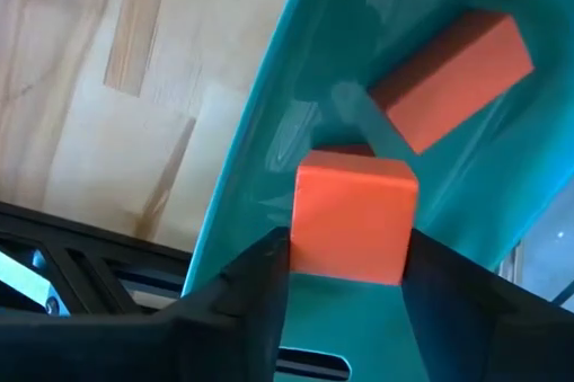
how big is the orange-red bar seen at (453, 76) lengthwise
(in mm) 61 mm
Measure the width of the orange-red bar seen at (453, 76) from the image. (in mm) 36 mm
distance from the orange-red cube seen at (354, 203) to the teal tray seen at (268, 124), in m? 0.101 m
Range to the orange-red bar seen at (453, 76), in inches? 5.9 in
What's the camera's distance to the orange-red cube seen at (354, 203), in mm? 92 mm
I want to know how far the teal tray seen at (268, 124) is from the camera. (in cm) 18.1 cm
